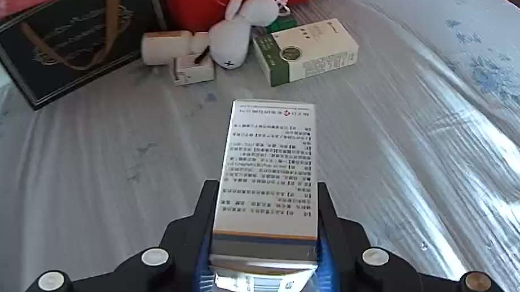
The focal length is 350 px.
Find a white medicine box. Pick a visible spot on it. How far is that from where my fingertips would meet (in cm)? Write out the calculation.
Where the fingertips would meet: at (260, 194), depth ≈ 13.1 cm
White medicine box: at (269, 167), depth ≈ 10.6 cm
Ahead = object depth − fingertip depth = 10.6 − 13.1 = -2.5 cm
Right of the fingertips ≈ 0.3 cm
Down from the fingertips ≈ -1.5 cm
Straight-line distance = √(ahead² + right² + down²) = √((-2.5)² + 0.3² + (-1.5)²) = 2.9 cm
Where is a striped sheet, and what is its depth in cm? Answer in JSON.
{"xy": [431, 145], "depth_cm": 40.8}
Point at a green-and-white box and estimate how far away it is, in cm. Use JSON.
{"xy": [306, 51], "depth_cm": 48.6}
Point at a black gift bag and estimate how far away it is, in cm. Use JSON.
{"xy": [75, 32], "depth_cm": 44.8}
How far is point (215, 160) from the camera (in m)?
0.42
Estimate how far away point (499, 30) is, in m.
0.55
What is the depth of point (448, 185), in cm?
37.1
